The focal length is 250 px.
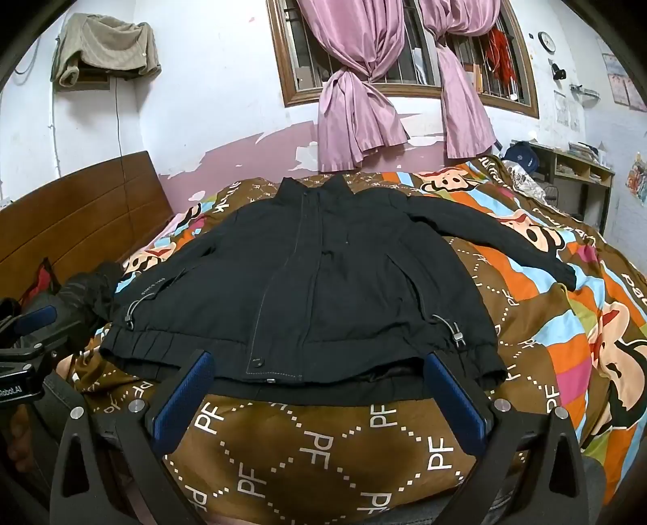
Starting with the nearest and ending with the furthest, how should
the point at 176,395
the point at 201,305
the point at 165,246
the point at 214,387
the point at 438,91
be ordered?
the point at 176,395 → the point at 214,387 → the point at 201,305 → the point at 165,246 → the point at 438,91

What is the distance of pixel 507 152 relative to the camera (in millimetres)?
1055

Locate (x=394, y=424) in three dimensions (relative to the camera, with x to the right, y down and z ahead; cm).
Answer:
(6.7, 12.7, 18.7)

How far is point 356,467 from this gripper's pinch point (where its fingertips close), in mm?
113

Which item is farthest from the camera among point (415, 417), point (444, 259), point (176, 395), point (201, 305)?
point (444, 259)

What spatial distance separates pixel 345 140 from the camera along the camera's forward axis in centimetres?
110.7

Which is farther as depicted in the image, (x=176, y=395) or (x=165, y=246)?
(x=165, y=246)

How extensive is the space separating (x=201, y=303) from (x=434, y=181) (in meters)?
1.16

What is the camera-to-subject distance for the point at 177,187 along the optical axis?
50.10 inches

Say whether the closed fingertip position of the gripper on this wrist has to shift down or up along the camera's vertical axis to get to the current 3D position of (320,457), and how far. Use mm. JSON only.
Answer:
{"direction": "down", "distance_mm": 103}

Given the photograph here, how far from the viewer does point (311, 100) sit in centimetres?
105.7

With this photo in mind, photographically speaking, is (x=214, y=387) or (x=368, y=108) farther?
(x=368, y=108)

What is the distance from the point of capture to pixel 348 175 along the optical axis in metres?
1.15

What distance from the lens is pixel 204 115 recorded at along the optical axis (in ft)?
3.45

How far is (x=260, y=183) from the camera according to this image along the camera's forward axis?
102.9cm

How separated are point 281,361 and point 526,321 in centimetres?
33.9

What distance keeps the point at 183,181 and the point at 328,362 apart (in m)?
1.50

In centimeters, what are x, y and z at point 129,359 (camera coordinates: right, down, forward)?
(-22.3, 9.2, 21.9)

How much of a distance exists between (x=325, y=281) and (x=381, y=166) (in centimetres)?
118.8

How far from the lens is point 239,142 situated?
116.8 cm

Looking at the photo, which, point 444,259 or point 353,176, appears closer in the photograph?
point 444,259

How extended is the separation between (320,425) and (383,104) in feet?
4.57

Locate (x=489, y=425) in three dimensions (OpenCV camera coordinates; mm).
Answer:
(54, 46, 55)

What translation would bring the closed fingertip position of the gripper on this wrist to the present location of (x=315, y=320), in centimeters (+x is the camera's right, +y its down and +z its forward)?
(-0.5, 0.3, 11.5)

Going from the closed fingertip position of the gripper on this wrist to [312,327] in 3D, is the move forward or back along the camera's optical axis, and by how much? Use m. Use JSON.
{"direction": "forward", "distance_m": 0.109}

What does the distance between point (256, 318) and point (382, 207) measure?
447 mm

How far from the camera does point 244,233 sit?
580 millimetres
